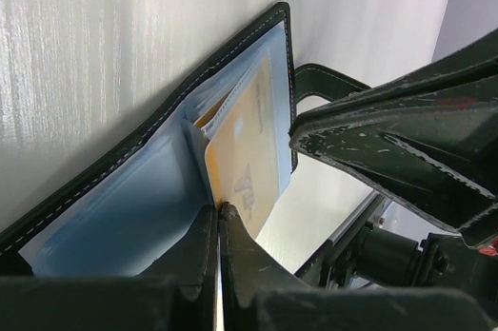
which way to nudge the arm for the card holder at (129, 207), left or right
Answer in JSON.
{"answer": "left"}
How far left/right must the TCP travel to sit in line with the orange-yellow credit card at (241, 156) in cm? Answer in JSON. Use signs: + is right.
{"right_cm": 0.9}
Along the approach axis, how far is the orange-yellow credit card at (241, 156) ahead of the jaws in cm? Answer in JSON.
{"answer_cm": 1.9}
